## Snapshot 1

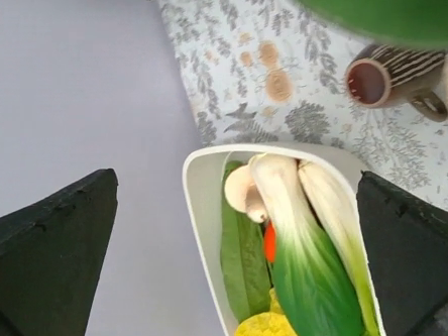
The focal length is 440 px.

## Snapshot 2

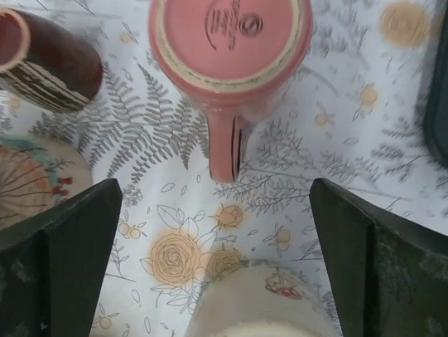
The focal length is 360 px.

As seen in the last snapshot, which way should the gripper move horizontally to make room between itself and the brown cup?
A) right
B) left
A
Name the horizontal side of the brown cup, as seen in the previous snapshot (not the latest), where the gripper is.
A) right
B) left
B
